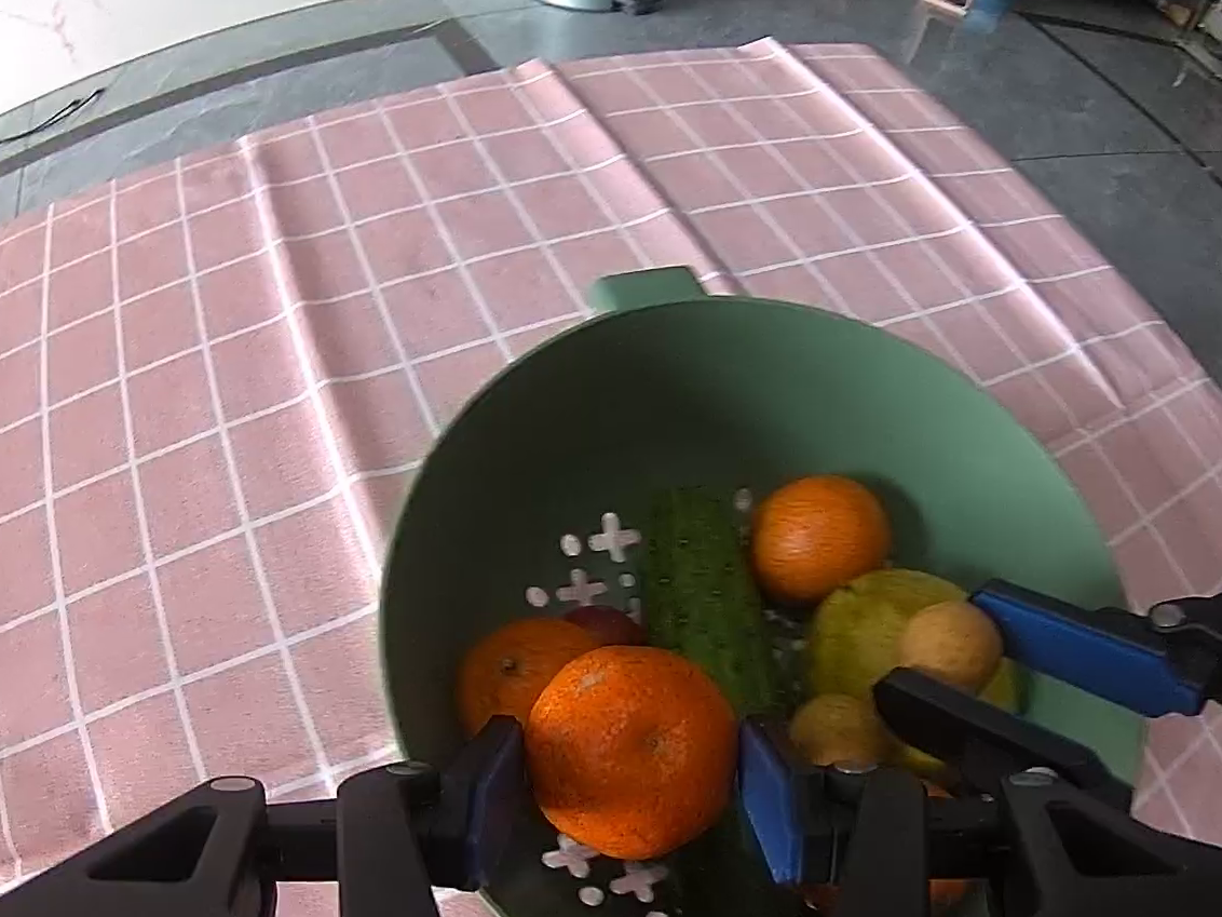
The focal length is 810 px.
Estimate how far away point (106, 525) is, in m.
0.245
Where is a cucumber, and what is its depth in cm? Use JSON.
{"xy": [706, 595], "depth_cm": 22.5}
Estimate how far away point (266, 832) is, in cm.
8.7
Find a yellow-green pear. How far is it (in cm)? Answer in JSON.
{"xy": [863, 628], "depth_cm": 20.8}
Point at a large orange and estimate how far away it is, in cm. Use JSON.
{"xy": [630, 746], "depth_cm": 13.7}
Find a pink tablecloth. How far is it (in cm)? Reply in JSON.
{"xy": [204, 417], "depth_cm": 27.2}
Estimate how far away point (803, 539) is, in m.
0.233
